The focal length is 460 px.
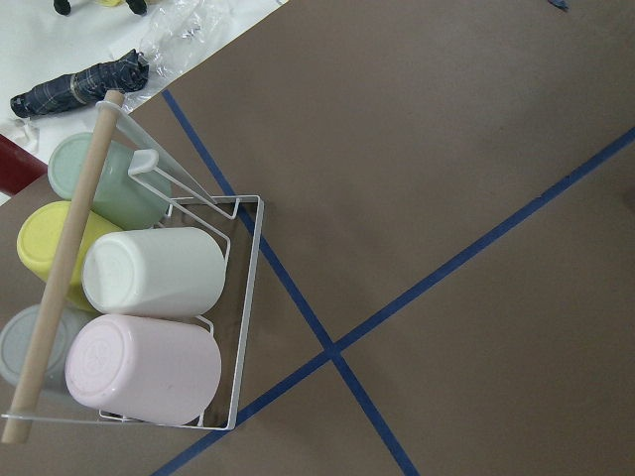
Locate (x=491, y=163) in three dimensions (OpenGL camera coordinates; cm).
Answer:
(16.6, 7.4, -44.2)

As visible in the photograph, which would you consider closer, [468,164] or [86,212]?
[86,212]

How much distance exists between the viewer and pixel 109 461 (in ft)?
1.41

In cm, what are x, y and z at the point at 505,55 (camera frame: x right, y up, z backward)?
(19.6, 19.4, -48.2)

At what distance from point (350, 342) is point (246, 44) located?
0.40 m

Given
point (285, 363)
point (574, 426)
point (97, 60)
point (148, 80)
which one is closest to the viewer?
point (574, 426)

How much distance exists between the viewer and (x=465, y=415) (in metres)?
0.37

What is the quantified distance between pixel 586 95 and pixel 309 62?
296 mm

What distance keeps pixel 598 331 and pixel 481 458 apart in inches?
5.42

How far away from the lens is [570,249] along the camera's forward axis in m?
0.40

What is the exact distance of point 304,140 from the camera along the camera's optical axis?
1.658ft

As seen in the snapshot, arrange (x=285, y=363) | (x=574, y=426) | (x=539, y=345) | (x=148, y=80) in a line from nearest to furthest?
(x=574, y=426) < (x=539, y=345) < (x=285, y=363) < (x=148, y=80)

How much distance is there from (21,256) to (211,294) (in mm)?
137

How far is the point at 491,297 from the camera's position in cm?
39.8

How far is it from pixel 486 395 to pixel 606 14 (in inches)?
15.86

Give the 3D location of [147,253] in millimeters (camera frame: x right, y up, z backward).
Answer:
(-117, -9, -316)

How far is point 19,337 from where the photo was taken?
308 mm

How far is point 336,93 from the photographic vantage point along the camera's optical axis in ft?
1.70

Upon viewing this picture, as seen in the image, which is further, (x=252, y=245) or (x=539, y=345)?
(x=252, y=245)

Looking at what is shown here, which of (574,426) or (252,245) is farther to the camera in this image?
(252,245)

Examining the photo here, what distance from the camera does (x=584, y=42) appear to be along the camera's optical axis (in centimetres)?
46.4

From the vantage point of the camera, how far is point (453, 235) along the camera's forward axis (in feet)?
1.40

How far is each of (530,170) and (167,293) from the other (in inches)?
13.31
